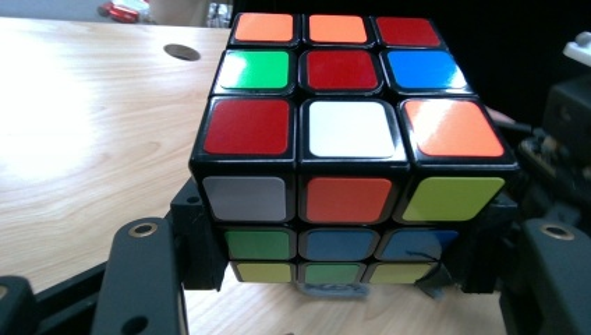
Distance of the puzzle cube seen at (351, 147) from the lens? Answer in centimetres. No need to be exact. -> 6 centimetres.
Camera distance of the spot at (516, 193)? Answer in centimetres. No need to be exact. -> 18 centimetres.
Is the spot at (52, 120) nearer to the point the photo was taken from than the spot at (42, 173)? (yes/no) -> No.
